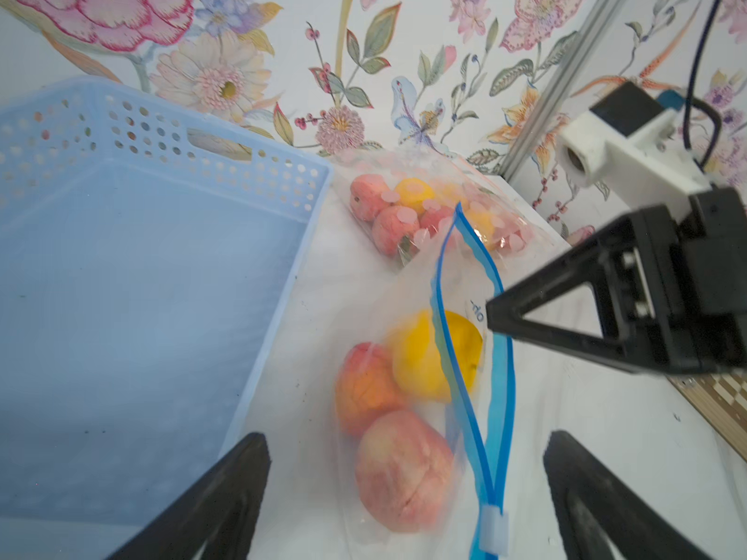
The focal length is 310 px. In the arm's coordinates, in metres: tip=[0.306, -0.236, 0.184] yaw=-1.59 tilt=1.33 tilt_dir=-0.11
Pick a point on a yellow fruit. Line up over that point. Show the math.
Yellow fruit: at (420, 378)
Where the gripper would land: (315, 556)
Error right in the image ≈ 0.039 m
Error up in the image ≈ 0.076 m
Image right, in the arm's axes = (cos(yaw), sin(yaw)) = (cos(-1.59), sin(-1.59)) = (-0.019, -1.000)
Image up, in the arm's axes = (-sin(yaw), cos(yaw)) = (1.000, -0.019)
Move = error right × image right + error up × image up = 0.039 × (-0.019, -1.000) + 0.076 × (1.000, -0.019) = (0.075, -0.040) m
Target = tip + move = (0.306, -0.236) + (0.075, -0.040) = (0.381, -0.276) m
Length of the move = √(0.075² + (-0.040)²) = 0.085 m
Lined up already (within 0.02 m)? 0.085 ≥ 0.02, so no
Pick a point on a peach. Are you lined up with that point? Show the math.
Peach: at (405, 456)
Where the gripper would land: (315, 556)
Error right in the image ≈ 0.031 m
Error up in the image ≈ 0.033 m
Image right, in the arm's axes = (cos(yaw), sin(yaw)) = (cos(-1.59), sin(-1.59)) = (-0.019, -1.000)
Image up, in the arm's axes = (-sin(yaw), cos(yaw)) = (1.000, -0.019)
Move = error right × image right + error up × image up = 0.031 × (-0.019, -1.000) + 0.033 × (1.000, -0.019) = (0.032, -0.032) m
Target = tip + move = (0.306, -0.236) + (0.032, -0.032) = (0.338, -0.268) m
Length of the move = √(0.032² + (-0.032)²) = 0.045 m
Lined up (within 0.02 m)? 0.045 ≥ 0.02, so no
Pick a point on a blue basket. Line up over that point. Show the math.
Blue basket: at (140, 214)
Where the gripper would land: (315, 556)
Error right in the image ≈ -0.233 m
Error up in the image ≈ 0.239 m
Image right, in the arm's axes = (cos(yaw), sin(yaw)) = (cos(-1.59), sin(-1.59)) = (-0.019, -1.000)
Image up, in the arm's axes = (-sin(yaw), cos(yaw)) = (1.000, -0.019)
Move = error right × image right + error up × image up = -0.233 × (-0.019, -1.000) + 0.239 × (1.000, -0.019) = (0.243, 0.228) m
Target = tip + move = (0.306, -0.236) + (0.243, 0.228) = (0.549, -0.008) m
Length of the move = √(0.243² + 0.228²) = 0.333 m
Lined up already (within 0.02 m)? 0.333 ≥ 0.02, so no
